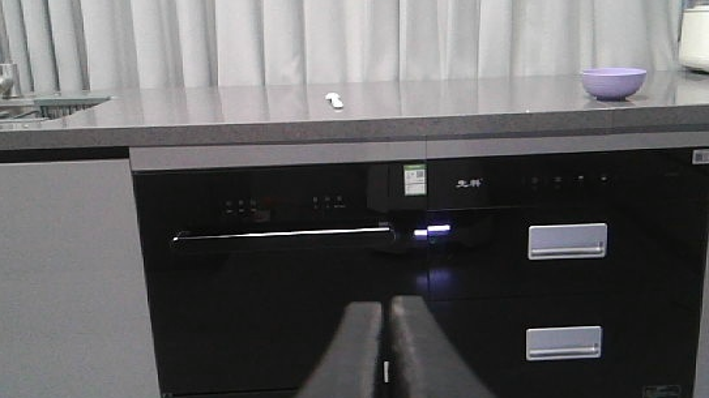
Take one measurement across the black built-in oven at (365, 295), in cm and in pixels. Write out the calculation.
Actual size ≈ 116.2 cm
Endpoints: (150, 304), (702, 281)
Size in the image = sqrt((702 - 150)^2 + (304 - 281)^2) = 552 px
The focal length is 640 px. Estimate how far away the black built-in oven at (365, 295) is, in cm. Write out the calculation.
Depth = focal length * actual size / size in the image = 640 * 116.2 / 552 = 134.7 cm
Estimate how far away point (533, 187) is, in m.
1.318
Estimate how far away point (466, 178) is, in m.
1.308
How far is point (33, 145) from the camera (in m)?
1.255
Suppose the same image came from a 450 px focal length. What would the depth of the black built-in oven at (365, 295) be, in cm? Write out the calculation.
Depth = focal length * actual size / size in the image = 450 * 116.2 / 552 = 94.7 cm
